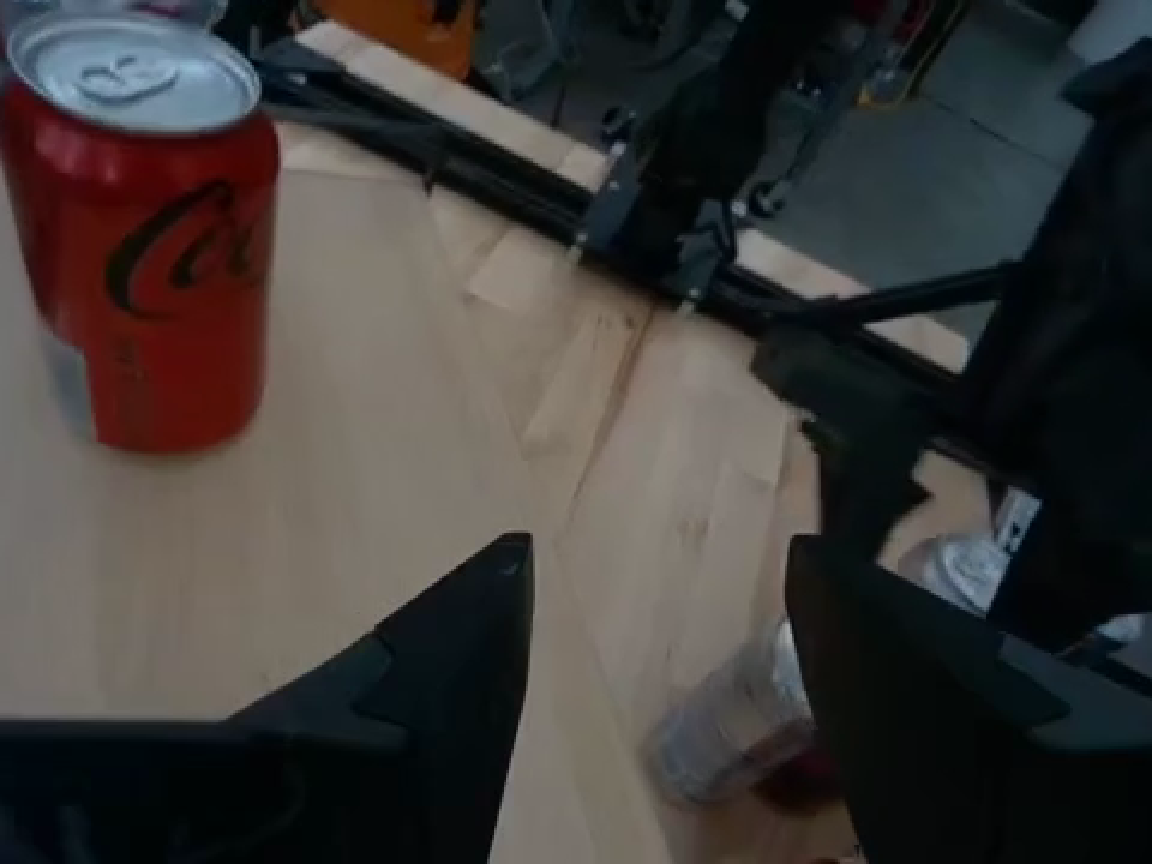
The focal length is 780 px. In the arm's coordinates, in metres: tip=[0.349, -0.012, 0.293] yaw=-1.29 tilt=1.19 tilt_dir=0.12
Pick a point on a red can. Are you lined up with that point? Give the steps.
Red can: pixel (138, 229)
Going straight down, the gripper lands: below the image
Offset right in the image ≈ -0.114 m
Offset up in the image ≈ 0.107 m
Image right, in the arm's axes = (cos(yaw), sin(yaw)) = (cos(-1.29), sin(-1.29)) = (0.277, -0.961)
Image up, in the arm's axes = (-sin(yaw), cos(yaw)) = (0.961, 0.277)
Move = offset right · image right + offset up · image up = -0.114 · (0.277, -0.961) + 0.107 · (0.961, 0.277) = (0.071, 0.139) m
New position = tip + move = (0.349, -0.012) + (0.071, 0.139) = (0.420, 0.127) m
Length of the move = √(0.071² + 0.139²) = 0.156 m
Lined up (within 0.02 m)? 0.156 ≥ 0.02, so no
